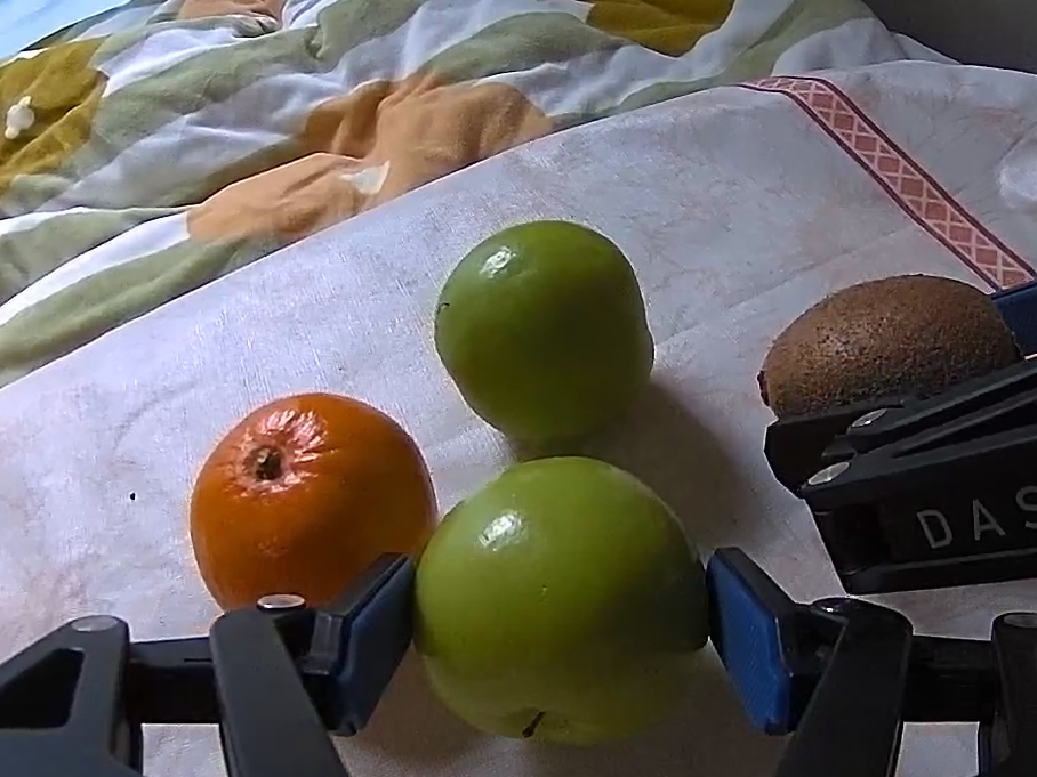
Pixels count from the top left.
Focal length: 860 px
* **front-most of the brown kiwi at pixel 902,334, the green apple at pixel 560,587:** The green apple.
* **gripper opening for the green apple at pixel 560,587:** 4.7 cm.
